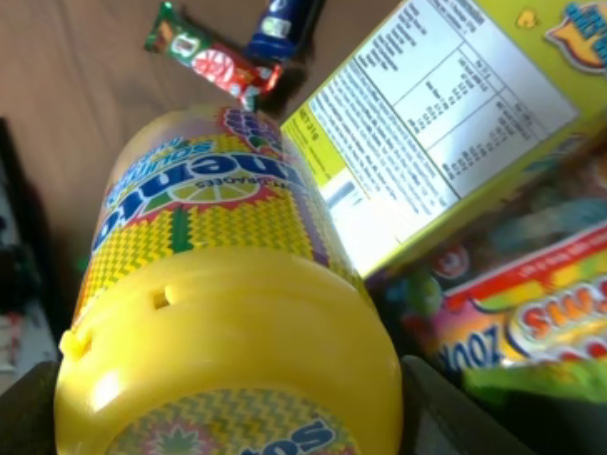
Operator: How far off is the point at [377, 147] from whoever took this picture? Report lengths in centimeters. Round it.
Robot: 22 cm
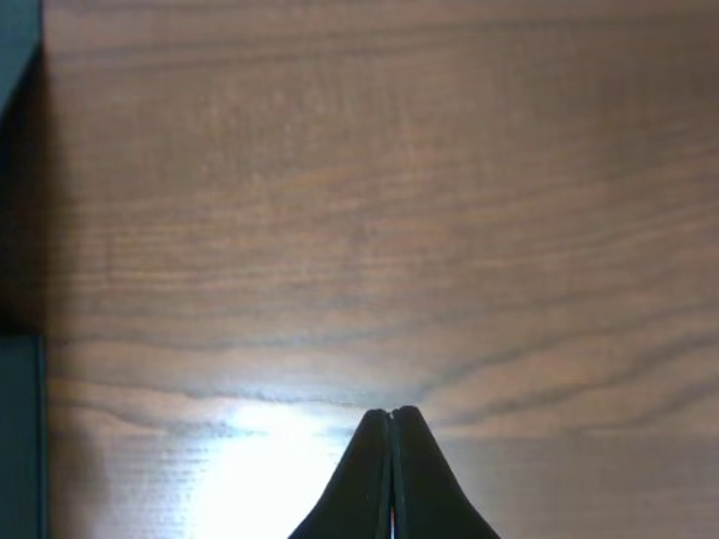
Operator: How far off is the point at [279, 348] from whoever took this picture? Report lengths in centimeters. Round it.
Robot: 25 cm
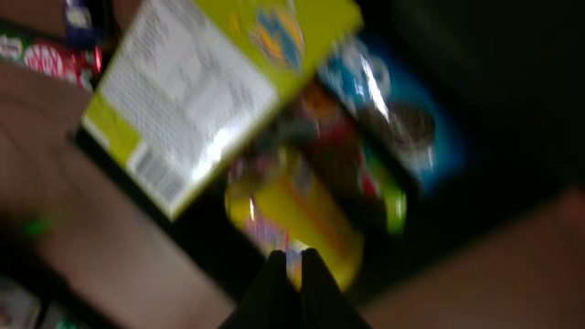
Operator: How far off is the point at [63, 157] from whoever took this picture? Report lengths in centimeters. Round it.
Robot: 30 cm
